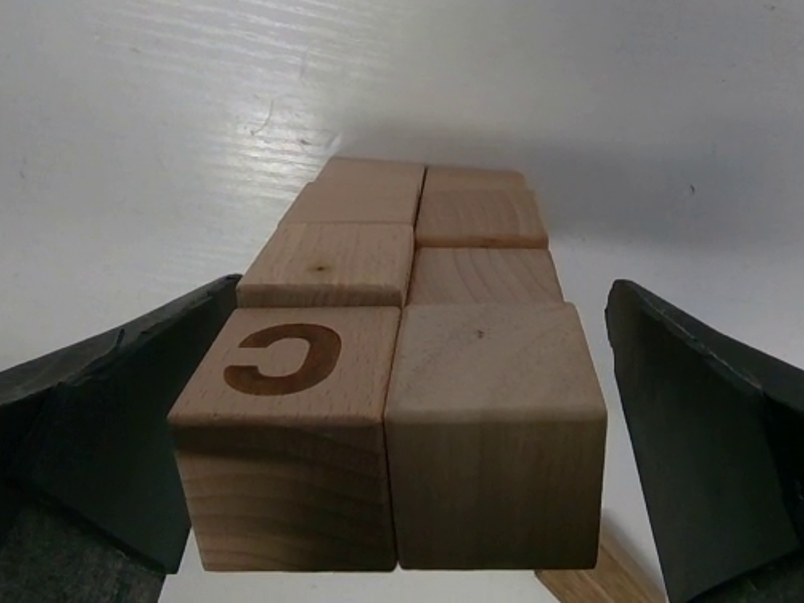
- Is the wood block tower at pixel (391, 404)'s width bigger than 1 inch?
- Yes.
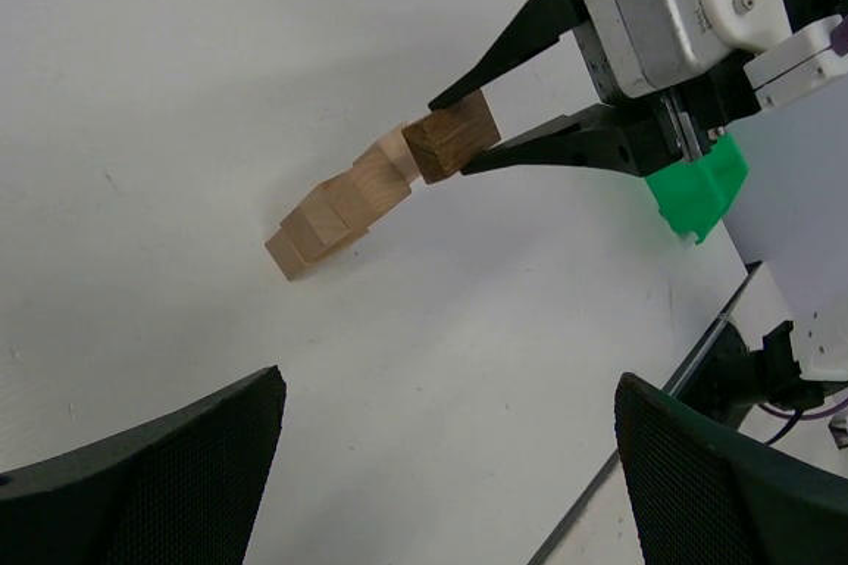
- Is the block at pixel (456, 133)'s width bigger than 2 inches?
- No.
